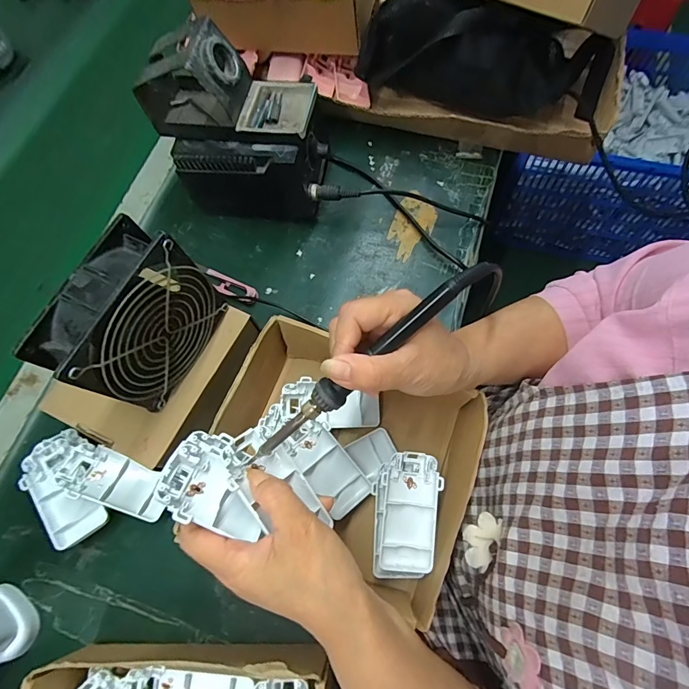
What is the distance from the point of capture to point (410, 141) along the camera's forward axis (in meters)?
0.53

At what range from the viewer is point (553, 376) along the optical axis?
0.28 meters

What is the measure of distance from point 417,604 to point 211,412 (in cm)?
25.1

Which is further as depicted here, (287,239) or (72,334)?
(287,239)

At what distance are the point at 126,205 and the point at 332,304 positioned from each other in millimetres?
292

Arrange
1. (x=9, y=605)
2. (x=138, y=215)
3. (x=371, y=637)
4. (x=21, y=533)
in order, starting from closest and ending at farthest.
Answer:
(x=371, y=637) → (x=9, y=605) → (x=21, y=533) → (x=138, y=215)

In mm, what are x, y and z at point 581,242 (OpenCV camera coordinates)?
(747, -319, 1212)

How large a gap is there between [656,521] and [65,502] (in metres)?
0.46

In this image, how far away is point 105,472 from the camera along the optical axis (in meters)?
0.38

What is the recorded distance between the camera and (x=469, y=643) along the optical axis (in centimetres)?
41.3

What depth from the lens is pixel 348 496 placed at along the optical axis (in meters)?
0.36

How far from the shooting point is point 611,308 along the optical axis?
0.33 metres

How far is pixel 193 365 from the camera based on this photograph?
38.8 centimetres

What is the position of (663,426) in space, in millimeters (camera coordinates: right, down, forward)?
(175, 45, 203)

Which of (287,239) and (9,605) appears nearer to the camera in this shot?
(9,605)

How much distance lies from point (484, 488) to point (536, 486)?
0.08m

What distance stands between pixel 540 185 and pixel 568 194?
83 mm

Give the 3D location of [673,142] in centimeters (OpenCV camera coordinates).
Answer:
(84.2, -51.5, 98.0)

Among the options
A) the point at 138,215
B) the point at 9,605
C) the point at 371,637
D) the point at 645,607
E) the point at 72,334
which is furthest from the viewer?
the point at 138,215

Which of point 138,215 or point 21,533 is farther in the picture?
point 138,215

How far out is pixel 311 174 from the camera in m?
0.47

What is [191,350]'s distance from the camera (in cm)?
37.4

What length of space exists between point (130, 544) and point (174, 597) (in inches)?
2.53
